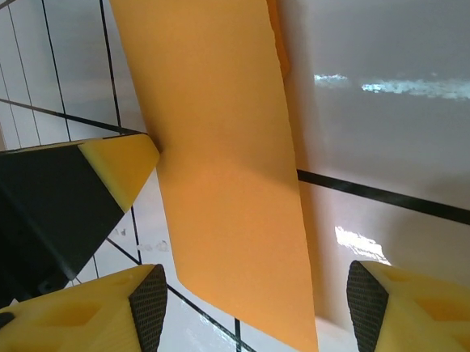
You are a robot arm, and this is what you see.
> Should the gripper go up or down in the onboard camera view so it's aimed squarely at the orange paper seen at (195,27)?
Up
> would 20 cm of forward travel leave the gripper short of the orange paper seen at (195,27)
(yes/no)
No
